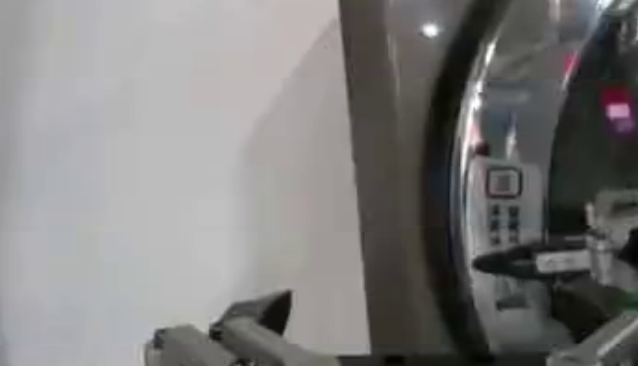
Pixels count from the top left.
At what distance from the camera does pixel (37, 296) appear?
Answer:
The camera is 1.36 metres from pixel (37, 296).
Distance, pixel (37, 296) to pixel (65, 56)?
Answer:
It's about 0.50 metres.
How far does the camera sit from pixel (522, 328)?
Answer:
Depth: 0.45 metres.
From where the camera stands, is pixel (93, 69) or pixel (387, 257) closer?
Answer:
It looks like pixel (387, 257) is nearer.
need distance pixel (93, 69) to pixel (117, 32)
Answer:
0.09 metres
Depth reading at pixel (117, 32)?
Answer:
1.33 metres or so.
How far into the scene is pixel (385, 45), counting from the camera?
Answer:
Pixel (385, 45) sits about 0.49 metres away.
